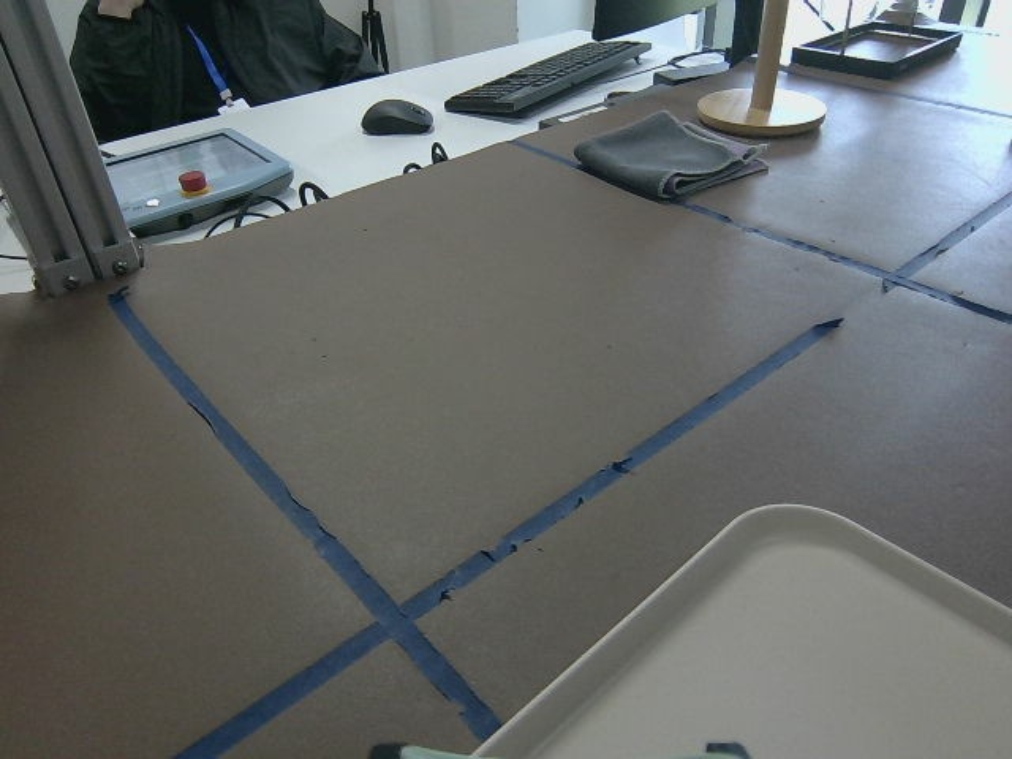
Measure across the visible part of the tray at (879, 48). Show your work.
Actual span: about 16.0 cm
Edge pixels: (808, 42), (938, 56)
Span in the image = sqrt((938 - 808)^2 + (56 - 42)^2) = 131 px
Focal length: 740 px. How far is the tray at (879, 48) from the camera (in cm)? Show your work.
Distance = focal length * actual span / span in the image = 740 * 16.0 / 131 = 90.4 cm
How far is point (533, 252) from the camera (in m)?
0.54
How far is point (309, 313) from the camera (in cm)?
47.9
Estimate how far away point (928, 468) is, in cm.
34.3
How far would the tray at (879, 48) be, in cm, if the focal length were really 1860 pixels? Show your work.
Distance = focal length * actual span / span in the image = 1860 * 16.0 / 131 = 227.2 cm
